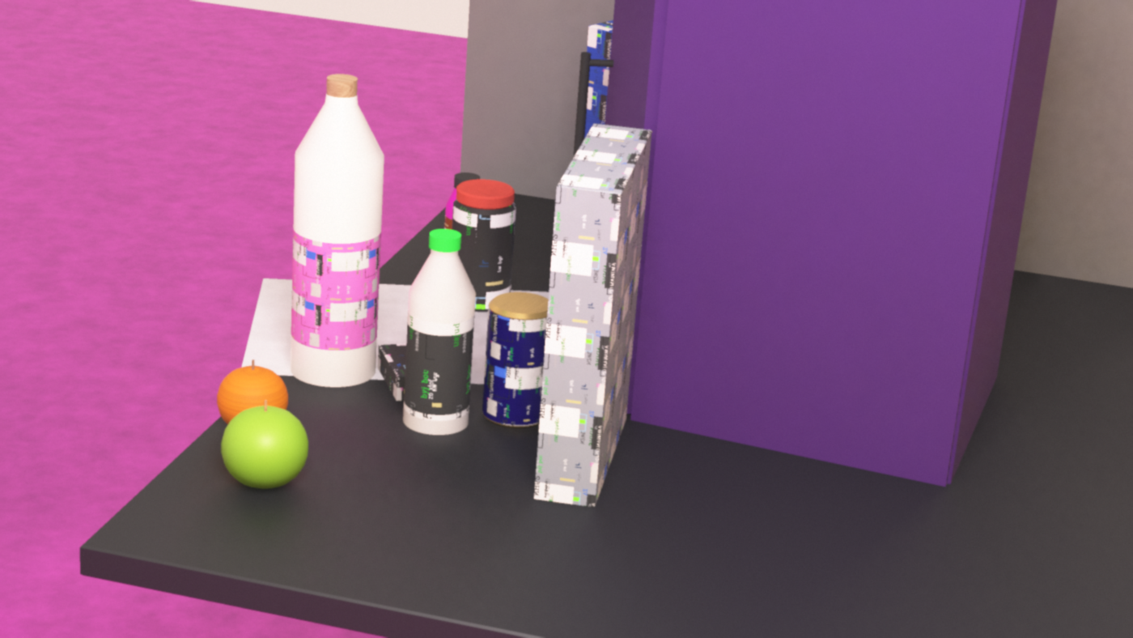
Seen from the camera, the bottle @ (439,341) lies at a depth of 1.96 metres.
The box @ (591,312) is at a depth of 1.81 metres.
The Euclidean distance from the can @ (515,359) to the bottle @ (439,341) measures 0.08 metres.
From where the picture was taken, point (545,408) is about 1.85 metres away.
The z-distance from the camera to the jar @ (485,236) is 2.27 metres.
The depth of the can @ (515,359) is 1.99 metres.
